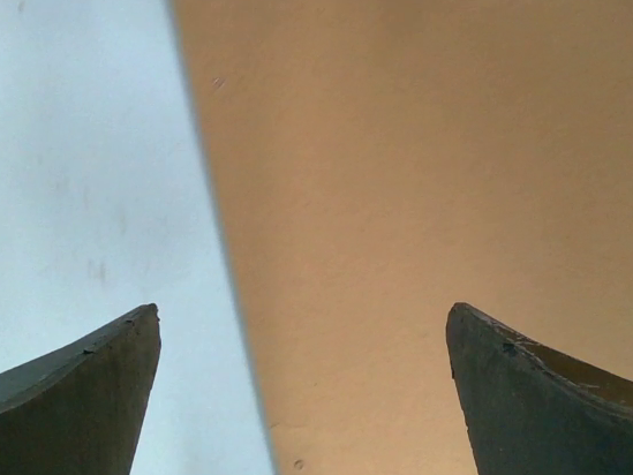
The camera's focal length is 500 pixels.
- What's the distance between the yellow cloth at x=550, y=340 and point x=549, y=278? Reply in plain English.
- I don't see a yellow cloth.
- Any board in view? True or false?
- true
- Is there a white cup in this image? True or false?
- false
